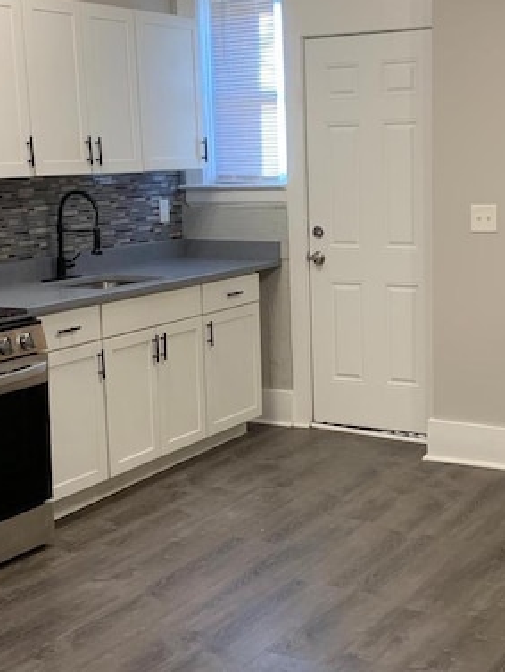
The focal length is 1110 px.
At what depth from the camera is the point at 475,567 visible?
3.82m

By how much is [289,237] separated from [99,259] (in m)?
0.97

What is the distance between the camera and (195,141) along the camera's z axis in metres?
5.62

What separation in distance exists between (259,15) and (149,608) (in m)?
3.24

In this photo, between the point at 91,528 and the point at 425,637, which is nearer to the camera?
the point at 425,637

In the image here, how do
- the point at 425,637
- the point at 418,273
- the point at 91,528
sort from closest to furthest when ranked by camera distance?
the point at 425,637, the point at 91,528, the point at 418,273

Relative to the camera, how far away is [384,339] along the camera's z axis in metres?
5.42

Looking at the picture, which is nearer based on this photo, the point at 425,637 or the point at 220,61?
the point at 425,637

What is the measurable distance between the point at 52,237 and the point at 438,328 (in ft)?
5.91

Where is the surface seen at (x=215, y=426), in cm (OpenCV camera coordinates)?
(-17, 43, 523)

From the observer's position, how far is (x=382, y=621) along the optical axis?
342 cm

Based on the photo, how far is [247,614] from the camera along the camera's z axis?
3.51 meters

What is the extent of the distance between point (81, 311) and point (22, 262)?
0.70 m

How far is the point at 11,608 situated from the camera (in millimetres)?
3648

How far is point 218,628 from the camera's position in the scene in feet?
11.2

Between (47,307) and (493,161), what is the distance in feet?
6.53

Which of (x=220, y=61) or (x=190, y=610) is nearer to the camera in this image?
(x=190, y=610)

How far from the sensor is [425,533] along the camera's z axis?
164 inches

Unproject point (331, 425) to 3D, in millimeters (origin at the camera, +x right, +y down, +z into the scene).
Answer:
(405, 459, 5690)

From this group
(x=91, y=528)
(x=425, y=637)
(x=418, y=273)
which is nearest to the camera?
(x=425, y=637)

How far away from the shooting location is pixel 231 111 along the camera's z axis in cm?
581

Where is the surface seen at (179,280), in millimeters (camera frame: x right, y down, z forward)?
(-319, -242, 4905)

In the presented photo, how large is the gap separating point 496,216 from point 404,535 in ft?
4.91
